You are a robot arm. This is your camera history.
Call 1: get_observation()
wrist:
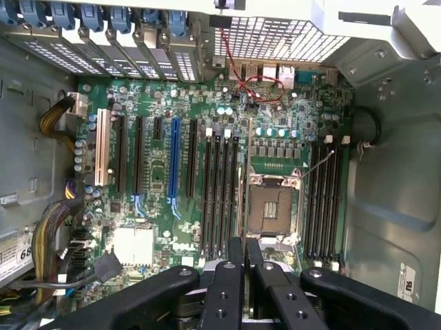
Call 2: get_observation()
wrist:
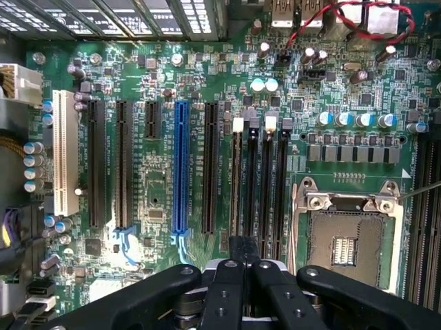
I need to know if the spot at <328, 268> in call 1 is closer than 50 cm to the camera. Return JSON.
{"estimate": true}
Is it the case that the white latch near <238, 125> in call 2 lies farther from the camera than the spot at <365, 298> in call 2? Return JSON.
{"estimate": true}
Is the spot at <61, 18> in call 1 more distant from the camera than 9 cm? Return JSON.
{"estimate": true}
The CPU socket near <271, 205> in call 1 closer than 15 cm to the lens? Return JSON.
{"estimate": false}
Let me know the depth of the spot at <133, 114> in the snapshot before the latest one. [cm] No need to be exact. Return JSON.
{"estimate_cm": 31}
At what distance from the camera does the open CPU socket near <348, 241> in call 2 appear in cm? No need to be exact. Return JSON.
{"estimate_cm": 19}
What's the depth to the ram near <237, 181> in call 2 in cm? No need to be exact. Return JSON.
{"estimate_cm": 19}
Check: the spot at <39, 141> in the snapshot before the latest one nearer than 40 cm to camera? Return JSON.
{"estimate": true}
